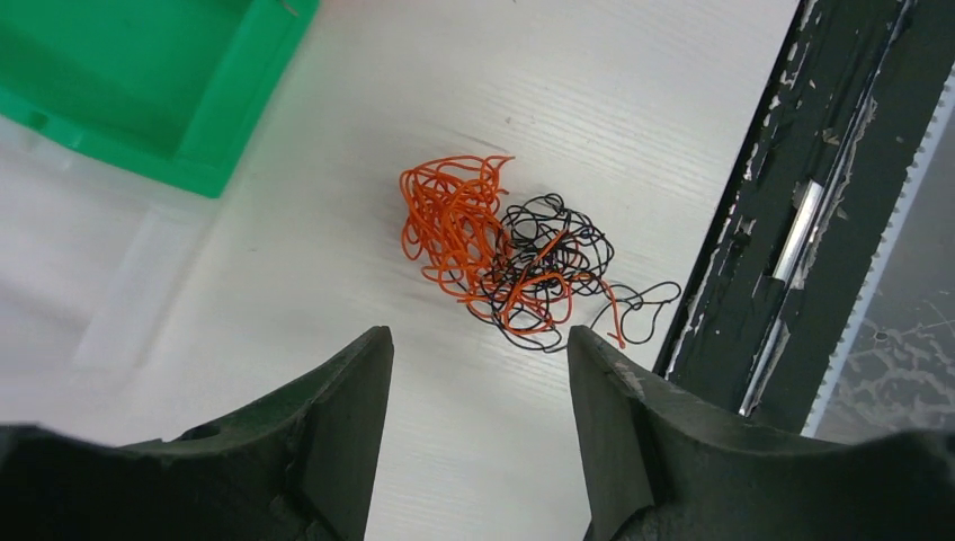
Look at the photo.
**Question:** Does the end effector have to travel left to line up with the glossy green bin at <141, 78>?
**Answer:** Yep

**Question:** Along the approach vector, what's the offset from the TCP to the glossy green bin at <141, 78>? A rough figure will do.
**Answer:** Approx. 0.17 m

